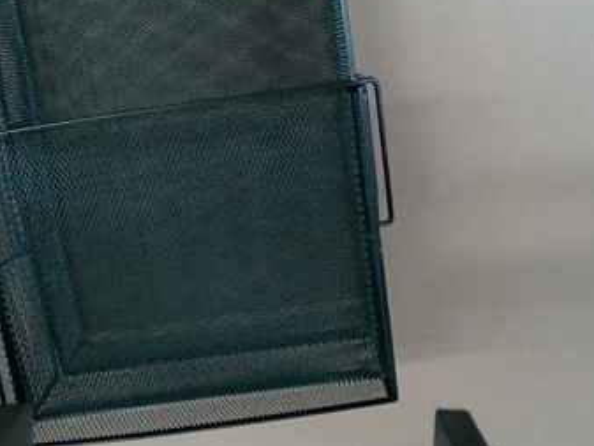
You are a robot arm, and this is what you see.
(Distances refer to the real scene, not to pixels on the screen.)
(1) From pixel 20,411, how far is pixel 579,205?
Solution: Approx. 0.507 m.
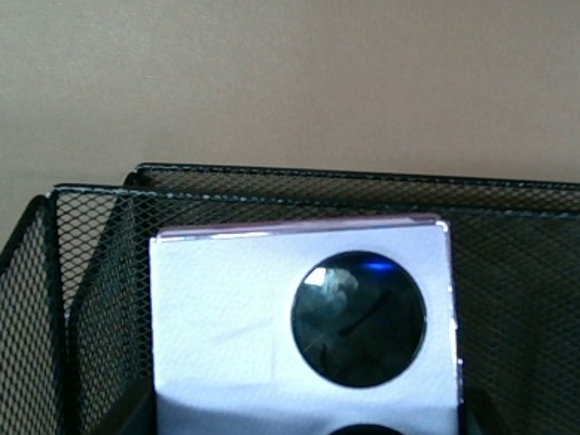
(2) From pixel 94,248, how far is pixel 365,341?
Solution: Approx. 0.138 m.
